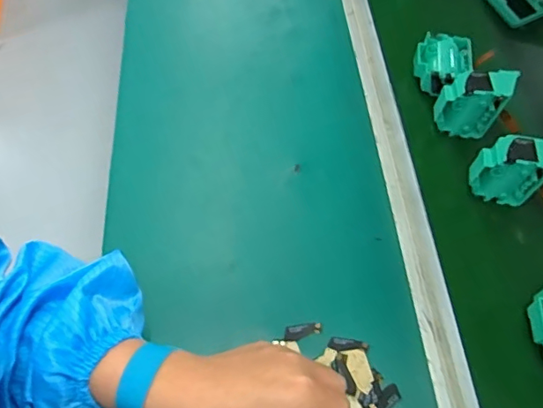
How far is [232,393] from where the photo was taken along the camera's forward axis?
0.317 m

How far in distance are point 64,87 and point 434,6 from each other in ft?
4.206

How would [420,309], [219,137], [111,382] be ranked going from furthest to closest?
[219,137] → [420,309] → [111,382]

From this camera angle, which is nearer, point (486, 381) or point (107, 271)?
point (107, 271)

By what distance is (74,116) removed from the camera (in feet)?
5.318

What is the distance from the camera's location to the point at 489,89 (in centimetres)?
53.6

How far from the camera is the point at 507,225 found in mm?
539

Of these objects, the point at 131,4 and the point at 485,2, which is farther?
the point at 485,2

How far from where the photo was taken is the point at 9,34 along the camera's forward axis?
1606 mm

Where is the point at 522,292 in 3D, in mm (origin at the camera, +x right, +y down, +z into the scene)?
(247, 87, 497)

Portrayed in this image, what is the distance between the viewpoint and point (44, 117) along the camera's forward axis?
1.613m

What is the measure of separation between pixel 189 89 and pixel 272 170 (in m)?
0.150

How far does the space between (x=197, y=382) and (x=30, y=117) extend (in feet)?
5.121

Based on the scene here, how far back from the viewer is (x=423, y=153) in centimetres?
58.9

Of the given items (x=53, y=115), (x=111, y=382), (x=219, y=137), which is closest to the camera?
(x=111, y=382)

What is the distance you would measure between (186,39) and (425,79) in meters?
0.302

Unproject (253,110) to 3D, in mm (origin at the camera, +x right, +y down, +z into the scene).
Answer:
(-22, -109, 580)

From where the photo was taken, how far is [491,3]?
72.5cm

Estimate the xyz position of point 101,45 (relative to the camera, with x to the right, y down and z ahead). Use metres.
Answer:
(-0.569, -0.531, 1.631)

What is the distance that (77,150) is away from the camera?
1.617 m

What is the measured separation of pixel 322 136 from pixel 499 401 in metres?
0.318

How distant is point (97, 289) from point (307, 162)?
0.275 meters

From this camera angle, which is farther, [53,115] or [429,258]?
[53,115]
